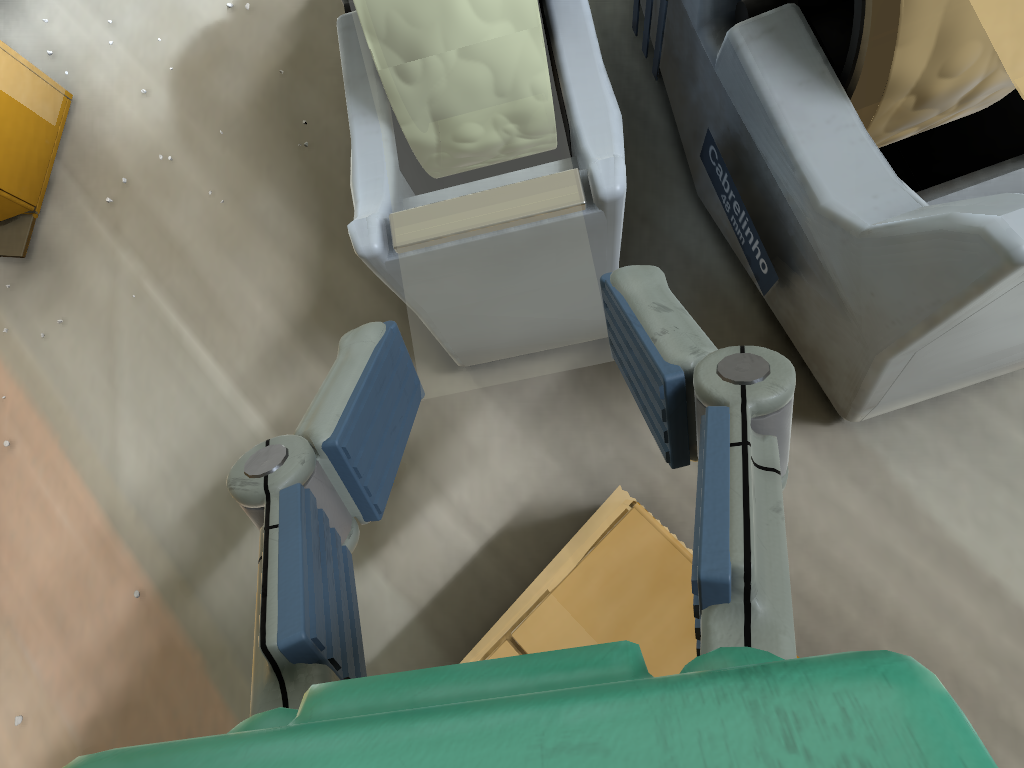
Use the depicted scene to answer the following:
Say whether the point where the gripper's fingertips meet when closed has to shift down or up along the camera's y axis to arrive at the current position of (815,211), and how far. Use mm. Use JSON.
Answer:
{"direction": "up", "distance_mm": 41}

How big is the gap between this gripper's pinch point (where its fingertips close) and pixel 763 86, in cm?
11.4

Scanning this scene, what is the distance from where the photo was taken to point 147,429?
0.266 meters

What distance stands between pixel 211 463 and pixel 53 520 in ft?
0.273

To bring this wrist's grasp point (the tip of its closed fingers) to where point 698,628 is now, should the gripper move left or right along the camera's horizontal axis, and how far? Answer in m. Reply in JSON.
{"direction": "right", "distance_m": 0.025}

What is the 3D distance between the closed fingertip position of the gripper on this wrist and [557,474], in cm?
11.5

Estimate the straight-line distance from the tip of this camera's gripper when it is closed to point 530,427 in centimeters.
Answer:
11.4

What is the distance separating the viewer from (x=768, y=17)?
16.5cm

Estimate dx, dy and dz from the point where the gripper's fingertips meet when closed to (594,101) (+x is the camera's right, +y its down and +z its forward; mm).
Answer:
(25, -78, 39)

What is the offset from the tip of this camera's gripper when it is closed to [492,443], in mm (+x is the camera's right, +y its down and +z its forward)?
(-7, 30, 112)

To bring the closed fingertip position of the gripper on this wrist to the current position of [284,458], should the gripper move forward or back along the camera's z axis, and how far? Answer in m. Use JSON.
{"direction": "back", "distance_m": 0.031}

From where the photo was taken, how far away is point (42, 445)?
0.273 metres

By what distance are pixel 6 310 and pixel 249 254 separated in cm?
13.6

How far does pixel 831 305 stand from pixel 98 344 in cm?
32.2

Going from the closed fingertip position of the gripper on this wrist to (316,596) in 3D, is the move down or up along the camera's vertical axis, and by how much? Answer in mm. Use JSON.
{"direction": "down", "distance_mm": 34}

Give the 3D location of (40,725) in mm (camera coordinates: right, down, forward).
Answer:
(-205, 149, 245)

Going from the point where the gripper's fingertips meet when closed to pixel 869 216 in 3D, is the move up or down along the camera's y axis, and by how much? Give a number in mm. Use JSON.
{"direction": "up", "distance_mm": 37}

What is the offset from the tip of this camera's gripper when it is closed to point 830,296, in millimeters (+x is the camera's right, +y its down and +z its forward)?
(102, -22, 51)

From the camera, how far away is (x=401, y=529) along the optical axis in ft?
0.780

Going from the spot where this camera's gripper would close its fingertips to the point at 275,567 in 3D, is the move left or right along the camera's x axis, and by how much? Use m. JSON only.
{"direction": "left", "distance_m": 0.032}
